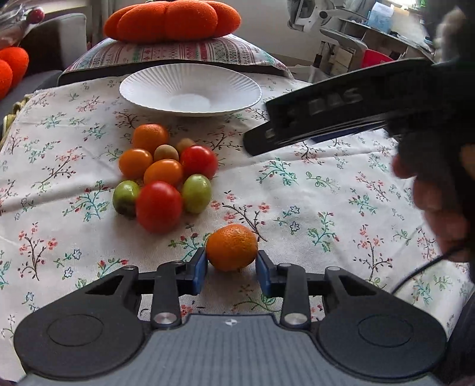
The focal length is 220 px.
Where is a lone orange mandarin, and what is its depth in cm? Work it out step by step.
Location: (232, 247)
Edges: (227, 225), (236, 271)
Apparent size = √((236 - 227)² + (271 - 225)²) = 47 px
Physical size ≈ 3.1 cm
Depth = focal length × physical size / apparent size = 220 × 3.1 / 47 = 14.5 cm
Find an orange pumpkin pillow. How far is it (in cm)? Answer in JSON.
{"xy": [172, 19], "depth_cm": 34.1}
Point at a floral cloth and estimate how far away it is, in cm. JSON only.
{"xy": [326, 190], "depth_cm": 24.1}
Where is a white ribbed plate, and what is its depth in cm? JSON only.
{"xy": [190, 88], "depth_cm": 34.2}
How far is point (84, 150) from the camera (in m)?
0.23
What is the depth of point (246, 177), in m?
0.23
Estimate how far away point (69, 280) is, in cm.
13.3
